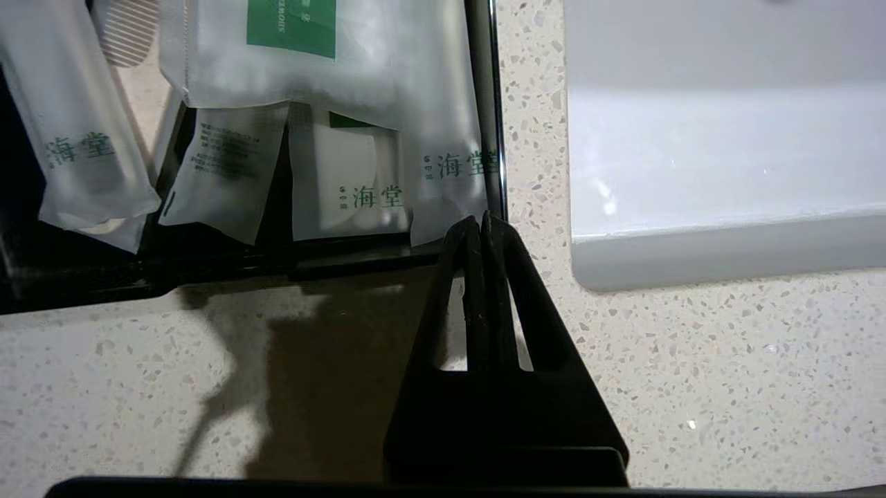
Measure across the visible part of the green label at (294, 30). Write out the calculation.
Physical size ≈ 2.9 cm
Opposite edges: (246, 30), (335, 30)
Size in pixels = 335 − 246 = 89 px
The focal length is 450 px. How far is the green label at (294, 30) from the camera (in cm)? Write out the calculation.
Depth = focal length × physical size / size in pixels = 450 × 2.9 / 89 = 14.7 cm
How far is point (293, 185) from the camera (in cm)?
18.0
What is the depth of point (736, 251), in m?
0.298
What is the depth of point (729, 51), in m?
0.367
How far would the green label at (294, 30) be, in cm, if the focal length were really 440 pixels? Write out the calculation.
Depth = focal length × physical size / size in pixels = 440 × 2.9 / 89 = 14.3 cm
